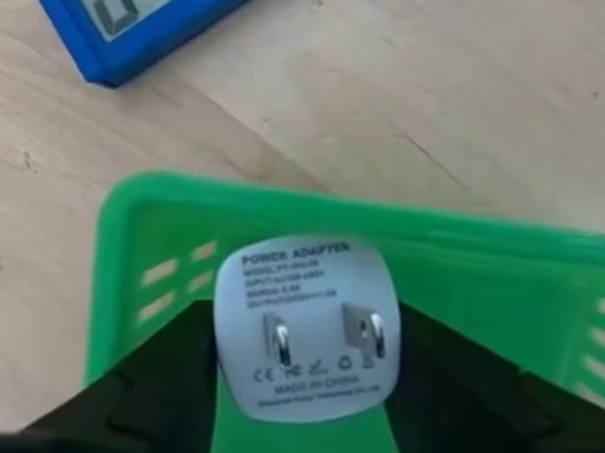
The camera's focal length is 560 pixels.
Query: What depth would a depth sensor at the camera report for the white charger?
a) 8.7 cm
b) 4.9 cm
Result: a) 8.7 cm
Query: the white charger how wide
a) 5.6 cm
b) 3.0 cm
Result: b) 3.0 cm
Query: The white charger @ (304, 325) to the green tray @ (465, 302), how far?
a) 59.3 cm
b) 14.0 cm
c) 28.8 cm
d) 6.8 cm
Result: d) 6.8 cm
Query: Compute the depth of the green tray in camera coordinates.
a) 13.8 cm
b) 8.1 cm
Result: a) 13.8 cm
